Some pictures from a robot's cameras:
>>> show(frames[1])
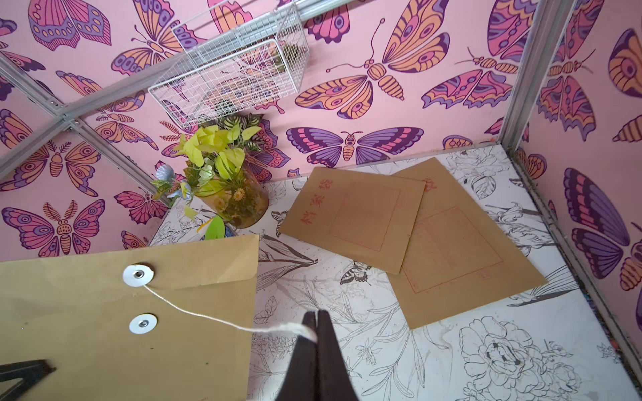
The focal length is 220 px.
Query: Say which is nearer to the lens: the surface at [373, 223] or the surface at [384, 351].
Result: The surface at [384, 351], I think.
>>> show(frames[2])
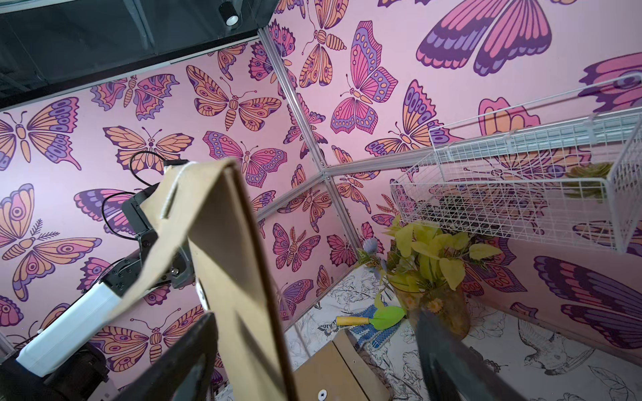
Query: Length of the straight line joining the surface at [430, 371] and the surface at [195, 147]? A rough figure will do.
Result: Somewhere around 837 mm.
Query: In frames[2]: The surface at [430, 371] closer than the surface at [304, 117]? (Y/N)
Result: Y.
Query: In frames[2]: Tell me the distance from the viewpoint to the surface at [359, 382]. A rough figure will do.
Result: Roughly 544 mm from the viewpoint.
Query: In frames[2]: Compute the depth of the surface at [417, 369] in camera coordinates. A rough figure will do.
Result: 517 mm from the camera.
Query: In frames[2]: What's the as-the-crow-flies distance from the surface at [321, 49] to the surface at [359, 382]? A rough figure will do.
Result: It comes to 837 mm.
